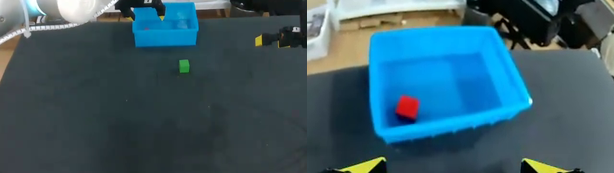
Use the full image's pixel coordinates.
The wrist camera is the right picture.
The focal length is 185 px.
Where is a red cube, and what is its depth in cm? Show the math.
Location: (408, 107)
Endpoints: (404, 119), (410, 96)
Size in pixels = sqrt((410 - 404)^2 + (119 - 96)^2) = 24 px
True size ≈ 3.5 cm
Depth = focal length * true size / size in pixels = 185 * 3.5 / 24 = 27.0 cm
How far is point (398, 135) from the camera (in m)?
0.206
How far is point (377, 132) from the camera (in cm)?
20.1
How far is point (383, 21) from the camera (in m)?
1.369
